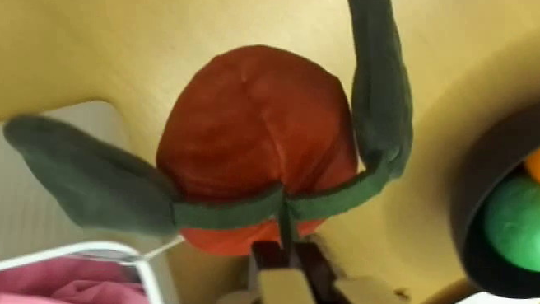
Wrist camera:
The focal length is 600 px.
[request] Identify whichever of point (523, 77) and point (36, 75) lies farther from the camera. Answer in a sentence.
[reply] When point (523, 77) and point (36, 75) are compared by camera distance, the farther is point (523, 77).
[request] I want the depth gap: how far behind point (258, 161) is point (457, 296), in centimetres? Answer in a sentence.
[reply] The front-to-back separation from point (258, 161) back to point (457, 296) is 43.8 centimeters.
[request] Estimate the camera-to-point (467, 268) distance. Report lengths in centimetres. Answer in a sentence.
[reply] Along the camera's viewing axis, point (467, 268) is 48.2 centimeters out.
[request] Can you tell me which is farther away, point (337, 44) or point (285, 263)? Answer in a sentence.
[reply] Measured from the camera, the farther of point (337, 44) and point (285, 263) is point (337, 44).
